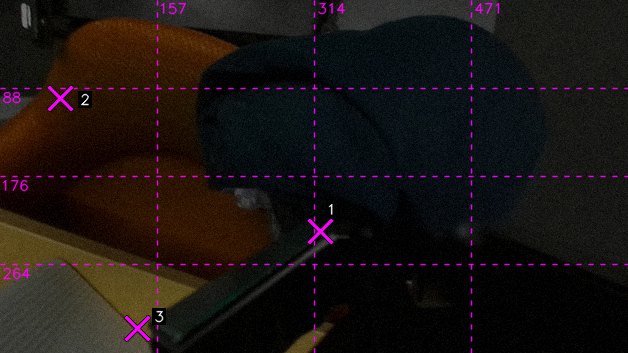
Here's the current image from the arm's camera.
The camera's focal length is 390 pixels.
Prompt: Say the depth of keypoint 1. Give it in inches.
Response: 4.9 inches

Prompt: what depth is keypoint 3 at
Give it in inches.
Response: 17.3 inches

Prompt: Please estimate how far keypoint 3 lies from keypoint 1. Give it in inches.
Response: 15.8 inches

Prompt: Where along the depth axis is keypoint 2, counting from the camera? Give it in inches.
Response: 17.2 inches

